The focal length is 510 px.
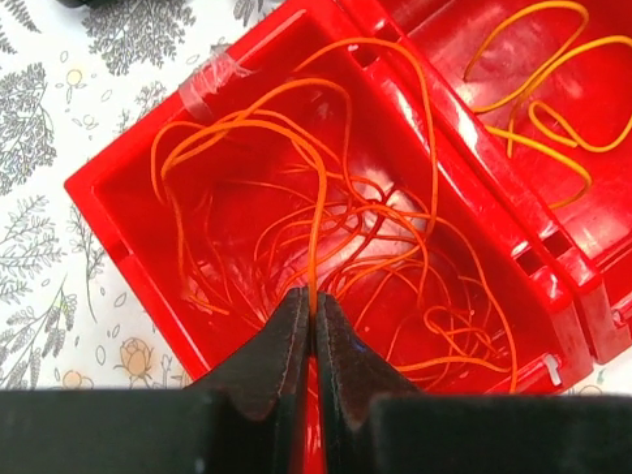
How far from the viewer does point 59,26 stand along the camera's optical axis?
11.10 inches

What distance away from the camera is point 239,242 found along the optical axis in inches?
9.99

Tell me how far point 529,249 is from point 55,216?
23.8cm

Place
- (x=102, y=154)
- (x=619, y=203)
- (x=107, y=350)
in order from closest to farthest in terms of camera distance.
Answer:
(x=102, y=154)
(x=619, y=203)
(x=107, y=350)

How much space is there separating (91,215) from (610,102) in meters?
0.228

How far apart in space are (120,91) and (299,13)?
13.7 cm

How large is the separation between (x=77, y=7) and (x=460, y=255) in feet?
0.750

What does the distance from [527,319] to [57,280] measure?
0.764ft

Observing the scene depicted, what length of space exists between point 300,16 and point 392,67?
0.123 ft

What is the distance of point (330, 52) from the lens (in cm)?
18.0

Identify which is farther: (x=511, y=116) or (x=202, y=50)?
(x=202, y=50)

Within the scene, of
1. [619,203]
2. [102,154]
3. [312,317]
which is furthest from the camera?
[619,203]

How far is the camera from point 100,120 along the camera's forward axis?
0.901 ft

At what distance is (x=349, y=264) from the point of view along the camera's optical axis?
0.805 feet

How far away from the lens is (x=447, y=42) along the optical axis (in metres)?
0.245

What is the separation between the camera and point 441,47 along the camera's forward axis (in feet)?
0.805

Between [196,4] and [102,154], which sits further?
[196,4]

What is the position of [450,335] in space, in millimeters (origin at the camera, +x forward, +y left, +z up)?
(231, -61, -45)

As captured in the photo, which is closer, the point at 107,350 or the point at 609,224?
the point at 609,224

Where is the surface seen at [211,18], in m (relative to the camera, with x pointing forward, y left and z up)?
(0.268, 0.055, 0.114)

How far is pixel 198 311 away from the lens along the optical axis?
0.194 meters

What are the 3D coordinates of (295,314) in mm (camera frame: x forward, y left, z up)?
(120, 5, -18)

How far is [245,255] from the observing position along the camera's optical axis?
25.3 cm
